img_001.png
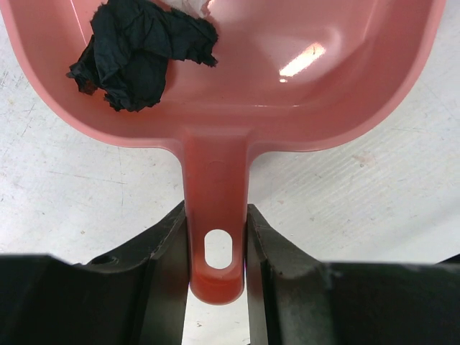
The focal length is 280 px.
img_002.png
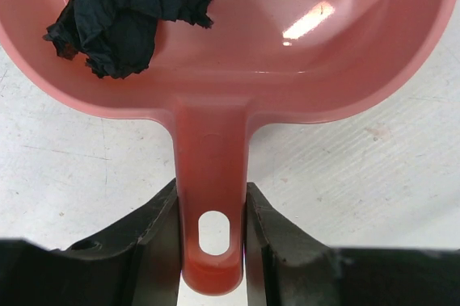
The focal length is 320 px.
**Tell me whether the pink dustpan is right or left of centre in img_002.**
right

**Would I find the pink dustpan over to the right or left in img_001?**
right

